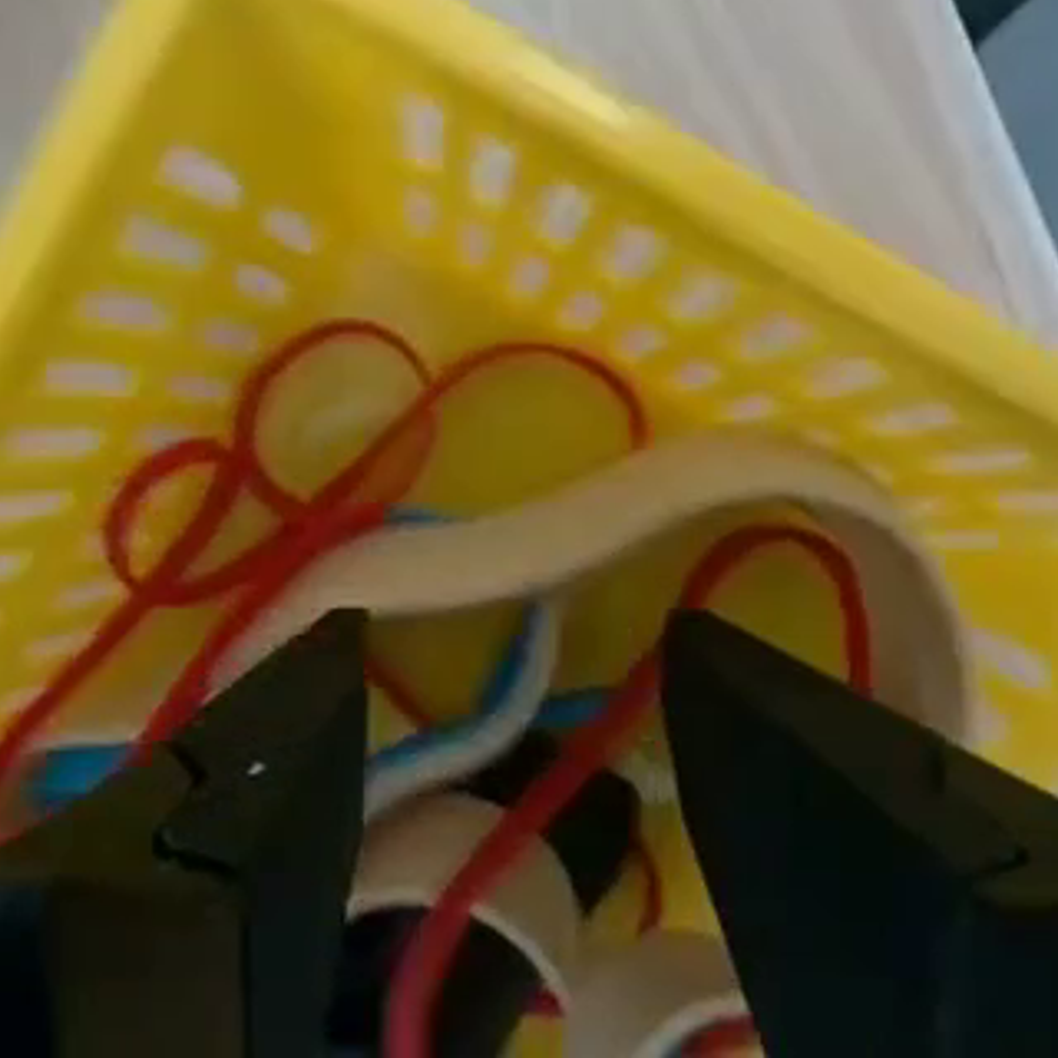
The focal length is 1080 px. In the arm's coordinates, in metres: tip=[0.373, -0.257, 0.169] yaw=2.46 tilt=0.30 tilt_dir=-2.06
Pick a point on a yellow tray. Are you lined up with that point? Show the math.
Yellow tray: pixel (57, 365)
Spot straight below the gripper: (515, 609)
Error right in the picture ≈ -0.043 m
Error up in the picture ≈ 0.028 m
Picture right, in the arm's axes = (cos(yaw), sin(yaw)) = (cos(2.46), sin(2.46)) = (-0.777, 0.630)
Picture up, in the arm's axes = (-sin(yaw), cos(yaw)) = (-0.630, -0.777)
Move = error right × picture right + error up × picture up = -0.043 × (-0.777, 0.630) + 0.028 × (-0.630, -0.777) = (0.016, -0.049) m
New position = tip + move = (0.373, -0.257) + (0.016, -0.049) = (0.389, -0.306) m
Distance to move = √(0.016² + (-0.049)²) = 0.052 m
Lined up (within 0.02 m)? 0.052 ≥ 0.02, so no
